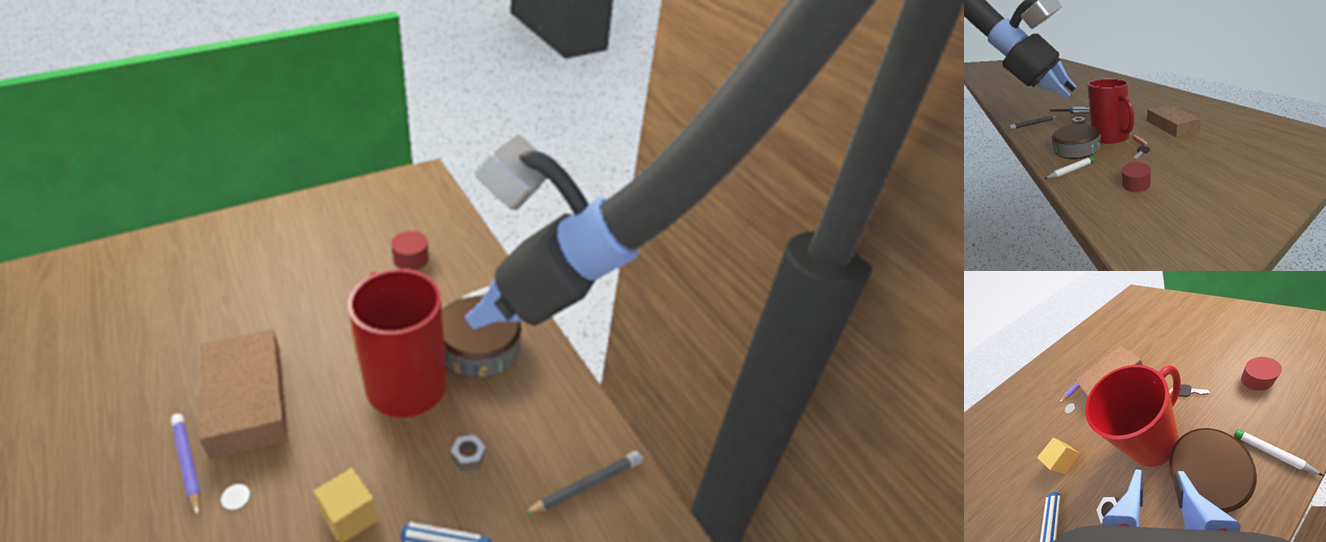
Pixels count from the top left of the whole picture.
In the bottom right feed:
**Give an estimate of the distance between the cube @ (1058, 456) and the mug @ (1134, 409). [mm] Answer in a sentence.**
The straight-line distance between the cube @ (1058, 456) and the mug @ (1134, 409) is 123 mm.

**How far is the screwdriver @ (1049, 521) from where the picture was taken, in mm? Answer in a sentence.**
The depth of the screwdriver @ (1049, 521) is 195 mm.

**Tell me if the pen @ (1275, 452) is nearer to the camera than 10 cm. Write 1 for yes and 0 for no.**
0

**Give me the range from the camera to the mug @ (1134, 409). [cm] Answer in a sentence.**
The estimated depth of the mug @ (1134, 409) from the camera is 22.6 cm.

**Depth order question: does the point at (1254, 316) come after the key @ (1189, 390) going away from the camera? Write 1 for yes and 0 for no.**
1

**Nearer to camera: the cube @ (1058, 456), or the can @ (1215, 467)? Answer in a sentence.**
Between the cube @ (1058, 456) and the can @ (1215, 467), the one that comes first in depth is the can.

